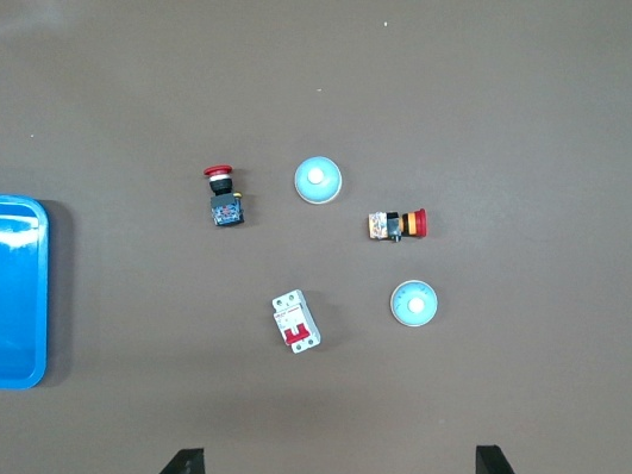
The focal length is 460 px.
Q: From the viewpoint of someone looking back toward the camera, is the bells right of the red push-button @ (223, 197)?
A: No.
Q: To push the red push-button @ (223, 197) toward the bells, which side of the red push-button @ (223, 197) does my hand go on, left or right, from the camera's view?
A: Left.
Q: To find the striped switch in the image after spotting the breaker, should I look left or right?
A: Right.
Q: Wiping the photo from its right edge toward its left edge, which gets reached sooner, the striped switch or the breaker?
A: The striped switch.
